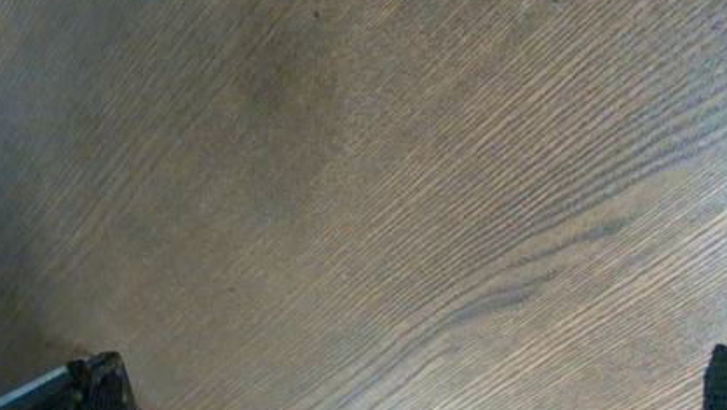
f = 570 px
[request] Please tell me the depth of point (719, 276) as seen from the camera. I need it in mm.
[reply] Maybe 226 mm.
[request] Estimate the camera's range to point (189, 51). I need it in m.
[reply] Looks like 0.285 m.
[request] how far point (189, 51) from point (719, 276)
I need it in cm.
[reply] My estimate is 26.4 cm.
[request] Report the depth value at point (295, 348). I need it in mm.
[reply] Its depth is about 305 mm.
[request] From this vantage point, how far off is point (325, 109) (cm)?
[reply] Around 26.7 cm.
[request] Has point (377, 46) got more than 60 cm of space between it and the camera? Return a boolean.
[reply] false
